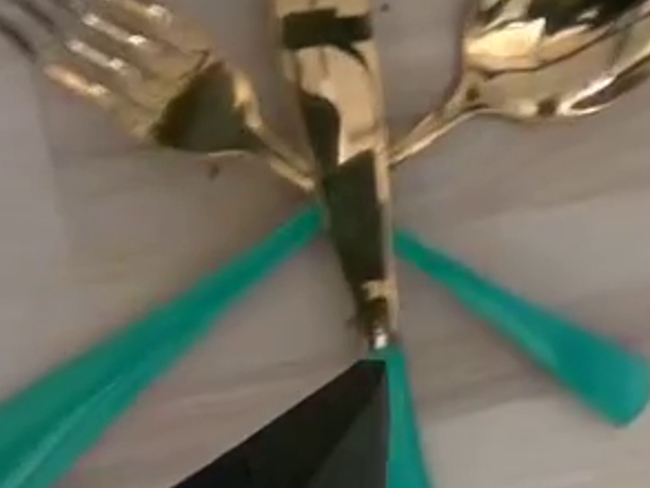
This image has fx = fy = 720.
**Question:** How far is the surface at x=87, y=74 from where the picture was taken? Report lengths in centimeters. Just the number.
**Answer:** 15.4

**Question:** Can you tell how far the surface at x=429, y=413 is from the camera? Report lengths in centimeters. Just the number.
**Answer:** 16.9

**Question:** i need the depth for the surface at x=69, y=3
Report lengths in centimeters. Just the number.
**Answer:** 15.3

**Question:** Estimate the camera's range to the surface at x=418, y=364. Report lengths in centimeters. Just the number.
**Answer:** 16.8

